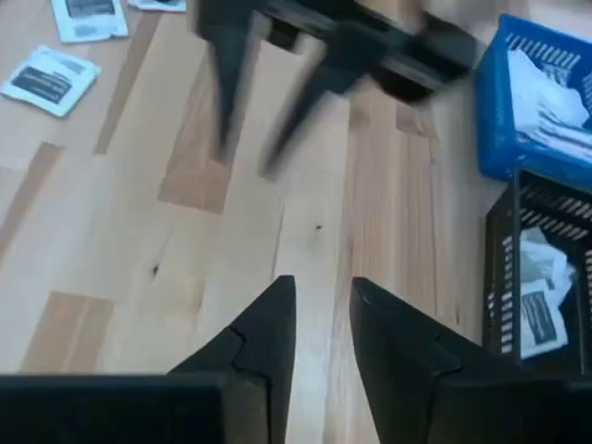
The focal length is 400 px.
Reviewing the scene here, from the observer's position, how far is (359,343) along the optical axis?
9.4 centimetres

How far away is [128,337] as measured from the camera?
23.3cm

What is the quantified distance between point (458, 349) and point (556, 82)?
41.8cm

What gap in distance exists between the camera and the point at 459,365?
0.199ft

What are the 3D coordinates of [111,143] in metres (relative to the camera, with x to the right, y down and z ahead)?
(-0.133, -0.056, 0.283)

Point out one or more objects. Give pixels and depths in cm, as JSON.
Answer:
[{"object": "blue tray", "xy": [544, 104], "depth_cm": 34.8}]

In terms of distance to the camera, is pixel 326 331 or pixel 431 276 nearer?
pixel 326 331

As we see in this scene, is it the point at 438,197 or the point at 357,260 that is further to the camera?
the point at 438,197

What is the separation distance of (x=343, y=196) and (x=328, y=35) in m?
0.144

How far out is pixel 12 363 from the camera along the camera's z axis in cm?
21.4

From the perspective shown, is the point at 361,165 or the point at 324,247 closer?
the point at 324,247

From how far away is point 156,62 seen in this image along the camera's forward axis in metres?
0.322

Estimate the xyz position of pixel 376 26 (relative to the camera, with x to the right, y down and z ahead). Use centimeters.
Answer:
(3.7, -9.1, 18.6)

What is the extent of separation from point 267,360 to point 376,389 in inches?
1.31

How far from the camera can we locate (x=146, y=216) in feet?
0.875

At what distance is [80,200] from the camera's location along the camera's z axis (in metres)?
0.261

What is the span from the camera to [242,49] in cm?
16.7

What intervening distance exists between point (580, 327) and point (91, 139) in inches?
15.15
